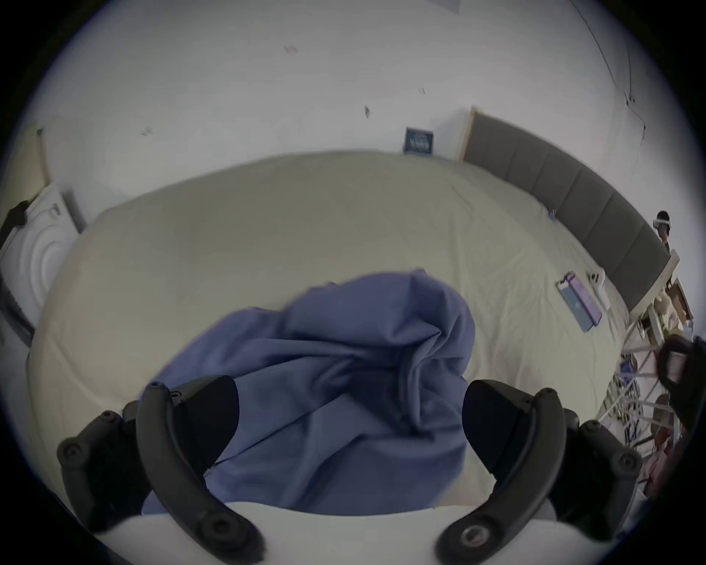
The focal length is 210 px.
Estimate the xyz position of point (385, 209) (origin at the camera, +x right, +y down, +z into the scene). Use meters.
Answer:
(0.066, -0.154, 0.415)

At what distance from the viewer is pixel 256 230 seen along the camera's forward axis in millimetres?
335

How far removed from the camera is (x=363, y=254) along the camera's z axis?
0.315 metres

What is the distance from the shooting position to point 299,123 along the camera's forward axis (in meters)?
0.672

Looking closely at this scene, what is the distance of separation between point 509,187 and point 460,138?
480 mm

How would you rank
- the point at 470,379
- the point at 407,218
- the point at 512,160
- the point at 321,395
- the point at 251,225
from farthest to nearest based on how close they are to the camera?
1. the point at 512,160
2. the point at 407,218
3. the point at 251,225
4. the point at 470,379
5. the point at 321,395

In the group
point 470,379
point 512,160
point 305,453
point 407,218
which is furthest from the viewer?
point 512,160

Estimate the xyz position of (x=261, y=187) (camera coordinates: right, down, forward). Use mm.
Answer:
(-235, -242, 460)

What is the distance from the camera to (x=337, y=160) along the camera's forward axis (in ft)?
2.108

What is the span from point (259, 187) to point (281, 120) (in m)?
0.442

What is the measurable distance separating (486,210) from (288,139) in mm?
784

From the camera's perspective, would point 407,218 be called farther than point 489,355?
Yes

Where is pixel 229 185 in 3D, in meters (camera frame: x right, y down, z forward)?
(-0.348, -0.273, 0.475)

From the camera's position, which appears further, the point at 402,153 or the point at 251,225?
the point at 402,153

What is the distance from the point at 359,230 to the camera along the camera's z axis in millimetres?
356

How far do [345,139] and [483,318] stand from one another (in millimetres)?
897

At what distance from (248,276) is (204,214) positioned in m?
0.257

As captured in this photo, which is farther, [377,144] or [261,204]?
[377,144]

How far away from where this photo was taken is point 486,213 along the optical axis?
476mm

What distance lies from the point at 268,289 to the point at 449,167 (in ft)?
2.877

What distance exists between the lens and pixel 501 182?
69.6 cm

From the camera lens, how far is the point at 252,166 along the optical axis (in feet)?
1.973

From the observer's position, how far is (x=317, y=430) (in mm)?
129
